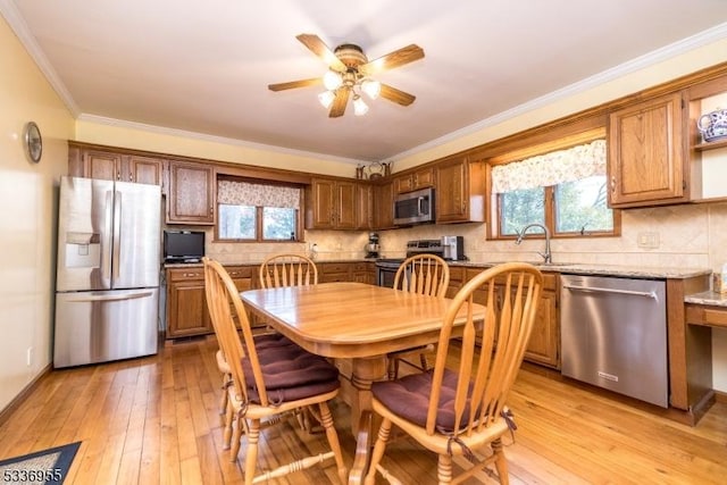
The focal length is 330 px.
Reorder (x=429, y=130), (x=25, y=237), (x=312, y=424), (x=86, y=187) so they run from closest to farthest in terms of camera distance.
(x=312, y=424) → (x=25, y=237) → (x=86, y=187) → (x=429, y=130)

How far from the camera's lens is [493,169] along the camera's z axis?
3.80 metres

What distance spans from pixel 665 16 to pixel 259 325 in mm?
4399

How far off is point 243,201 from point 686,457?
15.1ft

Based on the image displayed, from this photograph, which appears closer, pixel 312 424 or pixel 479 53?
pixel 312 424

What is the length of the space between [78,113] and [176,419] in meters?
3.36

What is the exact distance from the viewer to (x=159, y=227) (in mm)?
3221

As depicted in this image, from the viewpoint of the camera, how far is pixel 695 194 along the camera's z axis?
2193 mm

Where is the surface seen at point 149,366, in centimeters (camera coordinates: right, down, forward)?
(-187, 108, 291)

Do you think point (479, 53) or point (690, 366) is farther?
point (479, 53)

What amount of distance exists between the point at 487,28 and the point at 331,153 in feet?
10.3

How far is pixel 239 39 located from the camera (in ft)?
7.38

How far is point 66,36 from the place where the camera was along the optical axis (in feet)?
7.32

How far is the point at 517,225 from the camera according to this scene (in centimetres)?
361

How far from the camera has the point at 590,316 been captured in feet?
7.59

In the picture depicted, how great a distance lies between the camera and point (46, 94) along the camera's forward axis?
2.64 meters

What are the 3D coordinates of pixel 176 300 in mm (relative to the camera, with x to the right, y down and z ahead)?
(-1999, 620, 3564)

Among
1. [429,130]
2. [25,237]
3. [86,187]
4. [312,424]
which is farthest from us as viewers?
[429,130]

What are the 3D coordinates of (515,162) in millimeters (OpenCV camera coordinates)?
(1617, -848, 3553)

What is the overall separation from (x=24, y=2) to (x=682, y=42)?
417 cm

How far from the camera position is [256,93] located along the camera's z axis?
303 centimetres

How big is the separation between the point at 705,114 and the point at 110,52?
4.11 metres

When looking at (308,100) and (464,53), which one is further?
(308,100)
